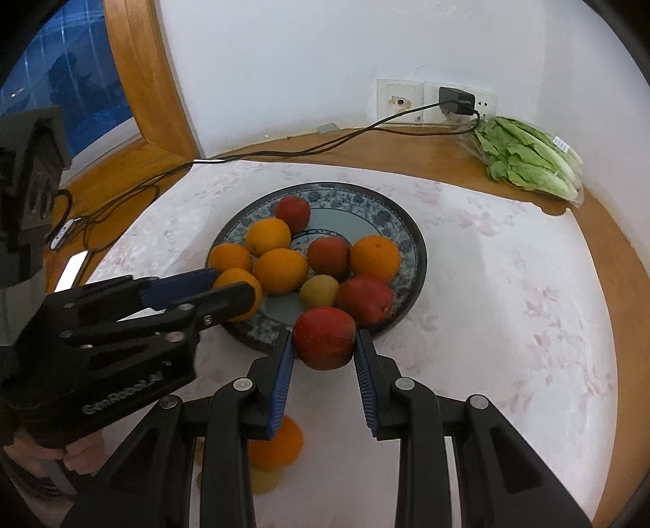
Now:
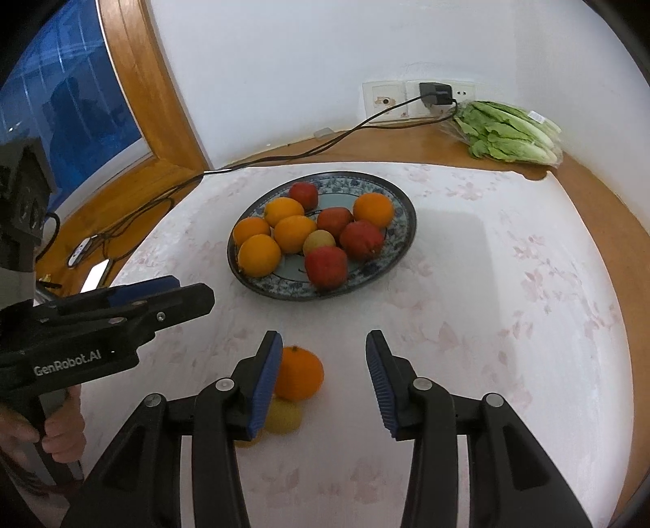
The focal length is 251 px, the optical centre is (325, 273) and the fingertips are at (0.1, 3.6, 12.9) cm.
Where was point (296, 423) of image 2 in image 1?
[272, 485]
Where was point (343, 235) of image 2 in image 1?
[345, 290]
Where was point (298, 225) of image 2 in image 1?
[286, 262]
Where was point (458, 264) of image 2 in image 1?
[466, 318]
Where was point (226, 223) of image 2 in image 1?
[209, 228]
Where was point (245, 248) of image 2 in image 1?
[222, 280]
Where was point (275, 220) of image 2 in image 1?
[258, 251]
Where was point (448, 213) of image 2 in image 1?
[460, 249]
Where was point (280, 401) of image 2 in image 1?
[258, 467]
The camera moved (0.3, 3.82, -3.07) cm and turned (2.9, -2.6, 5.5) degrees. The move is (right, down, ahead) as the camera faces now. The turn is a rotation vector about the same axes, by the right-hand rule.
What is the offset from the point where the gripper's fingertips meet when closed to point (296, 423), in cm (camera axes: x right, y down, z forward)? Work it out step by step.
In image 1: (272, 485)
Lens distortion: too large to triangulate
Depth ≈ 12.3 cm
Right of the camera ≈ -1.6 cm
Down from the camera ≈ 8.5 cm
Offset = (right, down, depth) - fingertips = (-1.6, 8.5, 12.3) - (0.1, 3.6, 12.9) = (-1.7, 4.9, -0.6) cm
Would closing now pinch that exact spot? no
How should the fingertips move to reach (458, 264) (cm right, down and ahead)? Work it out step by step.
In image 1: (466, 318)
Lens distortion: too large to triangulate
Depth ≈ 18.3 cm
Right of the camera ≈ 10.8 cm
Down from the camera ≈ -0.8 cm
Offset = (right, down, depth) - fingertips = (10.8, -0.8, 18.3) - (0.1, 3.6, 12.9) = (10.7, -4.4, 5.4) cm
Would closing now pinch that exact spot? no
